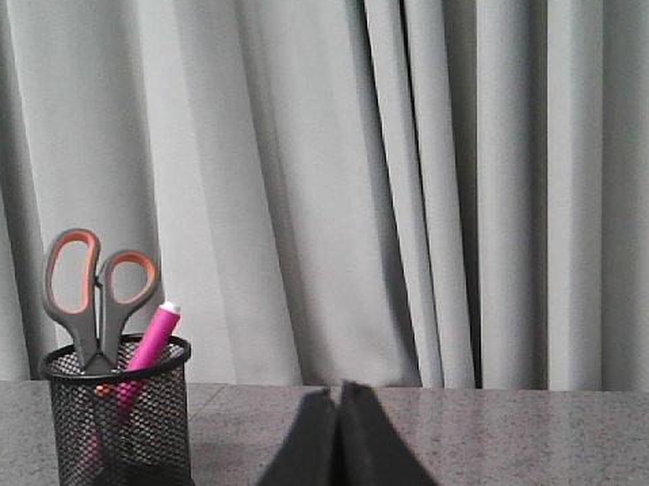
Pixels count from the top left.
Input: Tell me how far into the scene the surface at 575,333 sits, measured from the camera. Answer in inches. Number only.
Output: 23
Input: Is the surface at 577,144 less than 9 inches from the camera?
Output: No.
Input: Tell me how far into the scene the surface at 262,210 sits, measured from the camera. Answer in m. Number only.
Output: 0.62
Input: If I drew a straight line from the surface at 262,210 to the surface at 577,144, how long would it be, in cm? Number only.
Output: 28
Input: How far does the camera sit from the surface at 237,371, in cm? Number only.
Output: 64
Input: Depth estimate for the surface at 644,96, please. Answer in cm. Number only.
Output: 57
